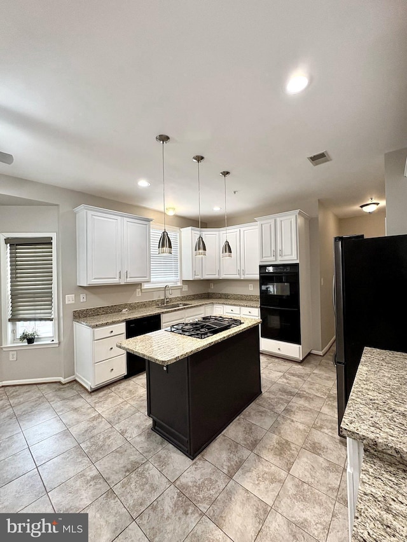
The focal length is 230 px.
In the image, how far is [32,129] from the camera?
2.02 metres

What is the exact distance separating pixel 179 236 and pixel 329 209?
10.5 feet

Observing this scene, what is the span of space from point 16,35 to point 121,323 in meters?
2.92

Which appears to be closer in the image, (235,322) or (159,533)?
(159,533)

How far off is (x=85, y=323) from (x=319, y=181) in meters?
3.86

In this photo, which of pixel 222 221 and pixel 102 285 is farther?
pixel 222 221

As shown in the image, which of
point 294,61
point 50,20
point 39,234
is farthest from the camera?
point 39,234

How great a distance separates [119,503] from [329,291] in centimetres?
463

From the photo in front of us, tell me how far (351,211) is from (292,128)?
154 inches

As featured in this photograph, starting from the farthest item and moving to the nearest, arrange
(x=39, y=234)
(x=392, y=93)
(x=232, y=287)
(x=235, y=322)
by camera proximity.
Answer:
(x=232, y=287), (x=39, y=234), (x=235, y=322), (x=392, y=93)

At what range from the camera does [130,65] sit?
1.42m

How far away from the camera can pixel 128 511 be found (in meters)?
1.49

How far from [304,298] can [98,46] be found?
3.85 metres

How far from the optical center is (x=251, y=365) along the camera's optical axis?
108 inches

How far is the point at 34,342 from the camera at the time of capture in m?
3.33

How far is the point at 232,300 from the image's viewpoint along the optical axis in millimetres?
5293

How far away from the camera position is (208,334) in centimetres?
225

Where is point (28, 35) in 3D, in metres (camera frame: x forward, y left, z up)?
(1.24, 0.94, 1.27)

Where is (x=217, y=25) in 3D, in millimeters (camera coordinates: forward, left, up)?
(1188, -74, 1278)

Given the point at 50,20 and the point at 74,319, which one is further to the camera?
the point at 74,319

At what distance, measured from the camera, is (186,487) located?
166cm

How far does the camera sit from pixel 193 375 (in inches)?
77.0

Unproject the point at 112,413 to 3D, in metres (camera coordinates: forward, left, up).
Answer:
(2.56, 1.02, -1.60)
